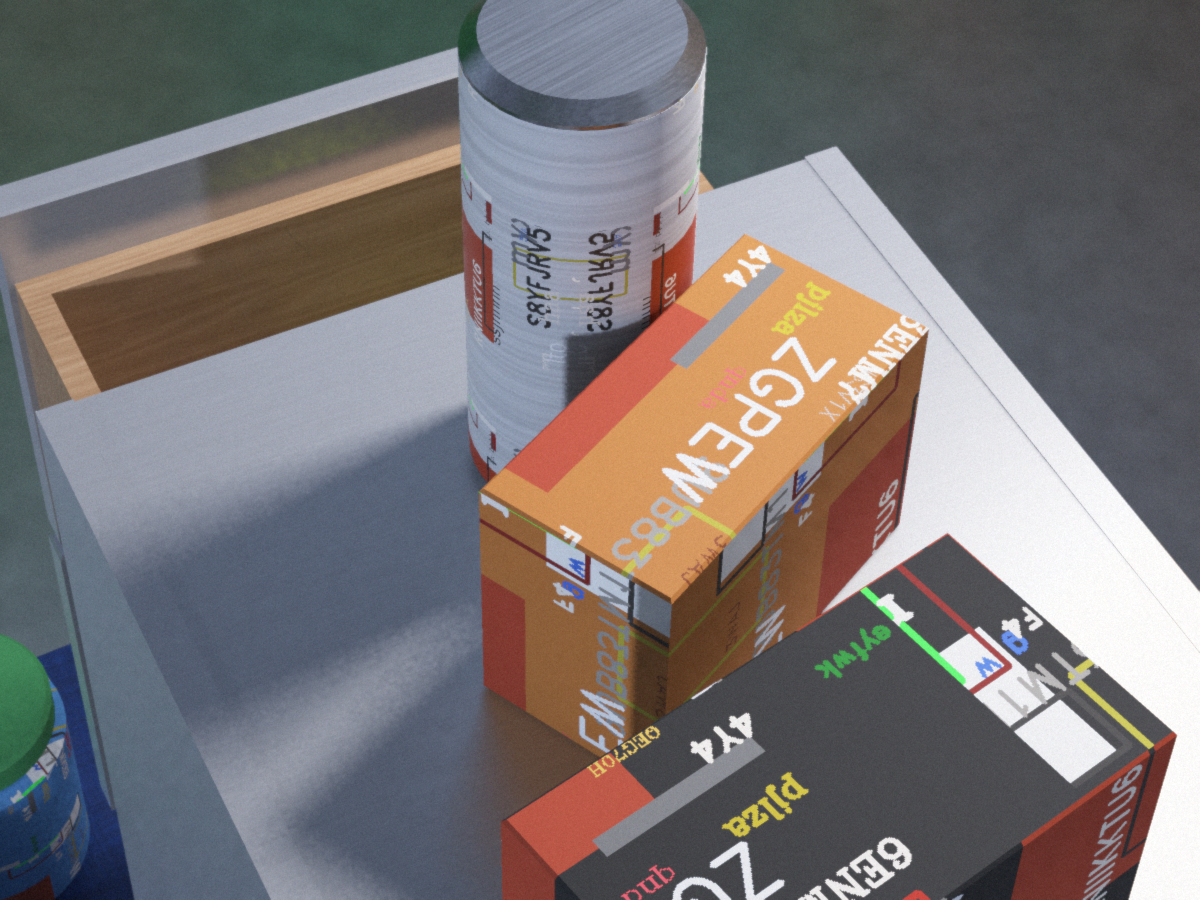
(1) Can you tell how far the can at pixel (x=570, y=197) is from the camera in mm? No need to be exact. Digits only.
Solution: 582
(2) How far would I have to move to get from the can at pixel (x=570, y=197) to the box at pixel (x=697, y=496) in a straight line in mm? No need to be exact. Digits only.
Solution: 69
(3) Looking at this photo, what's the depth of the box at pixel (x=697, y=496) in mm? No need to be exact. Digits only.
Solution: 580
